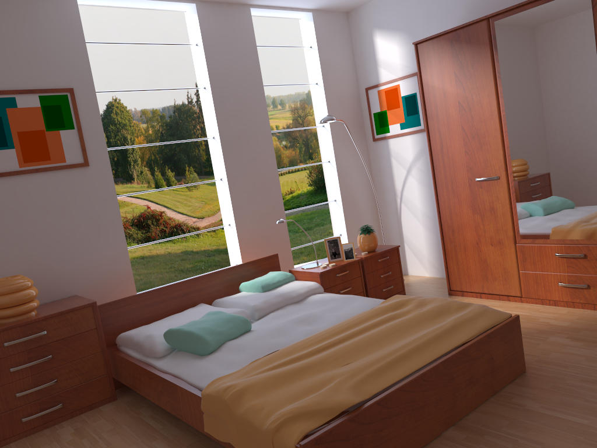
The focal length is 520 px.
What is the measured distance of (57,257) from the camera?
332cm

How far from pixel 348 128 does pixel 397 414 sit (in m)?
3.01

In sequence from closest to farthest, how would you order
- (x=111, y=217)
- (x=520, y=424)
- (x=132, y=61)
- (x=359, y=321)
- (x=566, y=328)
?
(x=520, y=424) → (x=359, y=321) → (x=566, y=328) → (x=111, y=217) → (x=132, y=61)

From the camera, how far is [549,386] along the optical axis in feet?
7.96

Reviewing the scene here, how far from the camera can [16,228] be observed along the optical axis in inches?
125

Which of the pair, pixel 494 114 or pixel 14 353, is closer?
pixel 14 353

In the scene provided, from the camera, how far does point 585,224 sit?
3.23 metres

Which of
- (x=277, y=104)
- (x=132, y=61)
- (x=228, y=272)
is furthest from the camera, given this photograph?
(x=277, y=104)

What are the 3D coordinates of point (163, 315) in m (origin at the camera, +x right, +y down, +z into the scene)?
(-0.91, 0.62, 3.50)

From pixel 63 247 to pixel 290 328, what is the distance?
1.60 m

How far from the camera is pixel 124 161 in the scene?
225 inches

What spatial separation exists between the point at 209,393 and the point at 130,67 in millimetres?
4577

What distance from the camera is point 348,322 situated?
2.76 meters

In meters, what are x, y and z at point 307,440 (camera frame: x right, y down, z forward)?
(0.03, 0.73, 1.73)

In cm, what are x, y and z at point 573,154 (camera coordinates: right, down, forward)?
(170, -43, 320)

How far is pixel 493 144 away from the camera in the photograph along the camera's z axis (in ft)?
11.8

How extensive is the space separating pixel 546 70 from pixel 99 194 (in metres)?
3.00

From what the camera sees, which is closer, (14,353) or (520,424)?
(520,424)

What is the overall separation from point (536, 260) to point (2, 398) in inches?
132

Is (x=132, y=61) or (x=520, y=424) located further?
(x=132, y=61)

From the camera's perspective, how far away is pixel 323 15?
4792mm

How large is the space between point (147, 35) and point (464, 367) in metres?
5.14

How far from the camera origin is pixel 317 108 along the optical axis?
490 cm
